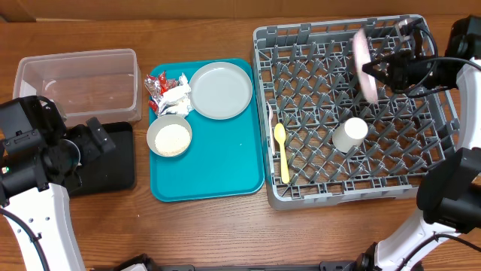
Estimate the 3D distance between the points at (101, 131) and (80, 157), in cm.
6.4
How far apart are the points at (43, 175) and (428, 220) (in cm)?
54.0
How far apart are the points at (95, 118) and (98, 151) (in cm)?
6.4
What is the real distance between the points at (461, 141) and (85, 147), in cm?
60.5
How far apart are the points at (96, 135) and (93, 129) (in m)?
0.01
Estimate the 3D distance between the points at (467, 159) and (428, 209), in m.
0.10
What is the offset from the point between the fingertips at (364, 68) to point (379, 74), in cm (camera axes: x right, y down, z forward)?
2.9, 1.5, -1.0
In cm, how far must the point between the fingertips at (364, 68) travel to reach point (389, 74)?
6.5
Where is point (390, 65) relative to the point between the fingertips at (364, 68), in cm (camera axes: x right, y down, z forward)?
3.4, 0.6, -5.6
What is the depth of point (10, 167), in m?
0.42
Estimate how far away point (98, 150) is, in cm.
60.7
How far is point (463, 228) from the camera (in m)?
0.51
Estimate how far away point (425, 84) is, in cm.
67.4
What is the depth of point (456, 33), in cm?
64.5
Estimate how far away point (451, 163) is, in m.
0.47
